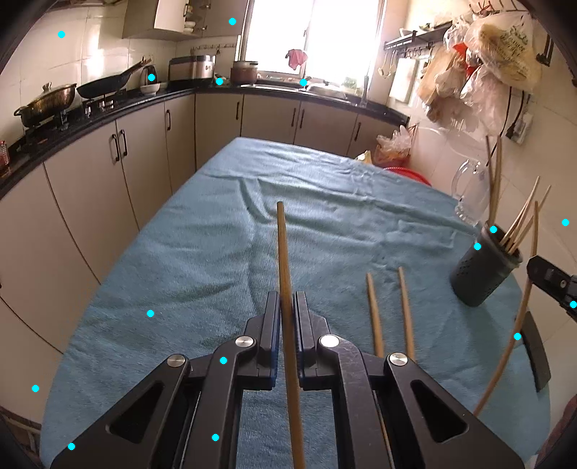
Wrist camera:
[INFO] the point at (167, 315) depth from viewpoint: 6.5 inches.
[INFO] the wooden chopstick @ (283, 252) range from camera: 5.7 inches.
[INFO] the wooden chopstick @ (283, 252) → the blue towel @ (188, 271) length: 4.6 inches.
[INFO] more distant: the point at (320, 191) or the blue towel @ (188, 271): The point at (320, 191).
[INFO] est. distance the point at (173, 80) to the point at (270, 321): 66.5 inches.
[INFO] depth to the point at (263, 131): 52.8 inches.
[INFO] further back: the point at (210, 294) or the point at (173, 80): The point at (173, 80).
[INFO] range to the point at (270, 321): 3.7 inches.
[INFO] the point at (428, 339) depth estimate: 7.3 inches.
